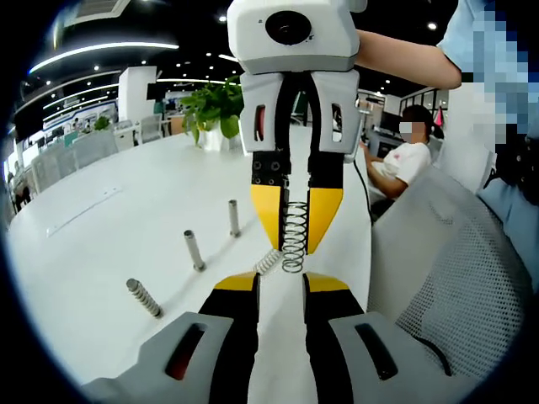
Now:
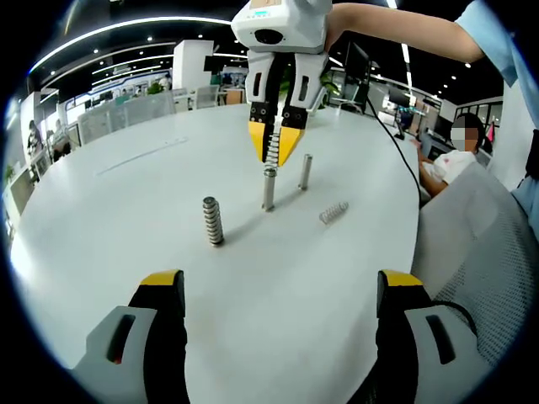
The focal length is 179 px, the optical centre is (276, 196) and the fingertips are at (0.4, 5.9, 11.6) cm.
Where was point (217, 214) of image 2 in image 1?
[144, 292]
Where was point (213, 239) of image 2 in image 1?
[151, 313]
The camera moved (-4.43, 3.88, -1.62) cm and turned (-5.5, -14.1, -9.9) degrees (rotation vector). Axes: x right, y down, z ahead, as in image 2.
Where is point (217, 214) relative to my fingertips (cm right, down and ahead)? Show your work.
Same point in image 1: (144, 292)
Lens distortion: too large to triangulate
Depth ≈ 15.9 cm
Right of the camera ≈ -5.5 cm
Down from the camera ≈ 1.6 cm
Offset = (right, down, depth) − fingertips = (-5.5, 1.6, 15.9) − (0.4, 5.9, 11.6) = (-5.9, -4.3, 4.3) cm
Between the fingers? no
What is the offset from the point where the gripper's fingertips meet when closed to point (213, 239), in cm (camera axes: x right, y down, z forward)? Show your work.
Same point in image 1: (151, 313)
Lens distortion: too large to triangulate
Depth ≈ 17.2 cm
Right of the camera ≈ -6.5 cm
Down from the camera ≈ 4.4 cm
Offset = (right, down, depth) − fingertips = (-6.5, 4.4, 17.2) − (0.4, 5.9, 11.6) = (-6.9, -1.5, 5.6) cm
Between the fingers? no
